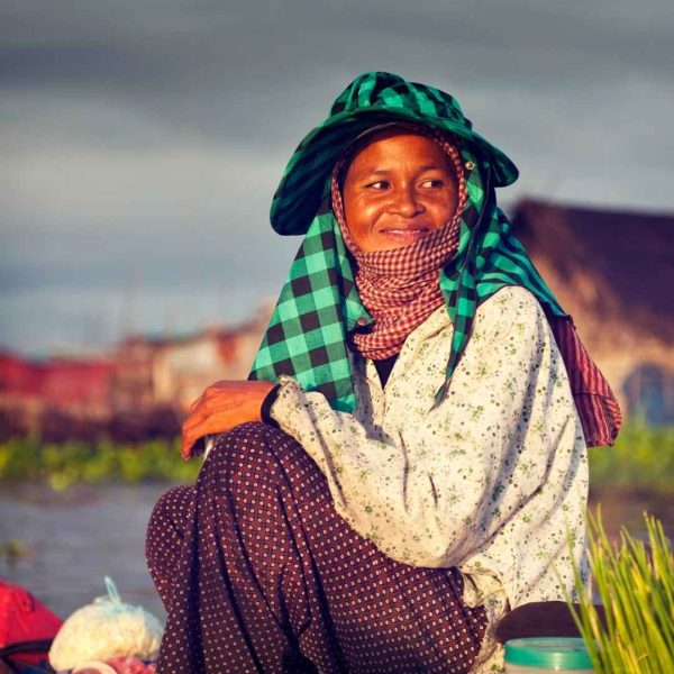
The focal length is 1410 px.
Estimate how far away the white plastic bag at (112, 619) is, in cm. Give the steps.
Opposite edges: (57, 633), (163, 633)
True size ≈ 25.9 cm
Apparent size = 163 - 57 = 106 px
Distance = focal length × true size / apparent size = 1410 × 25.9 / 106 = 344.5 cm
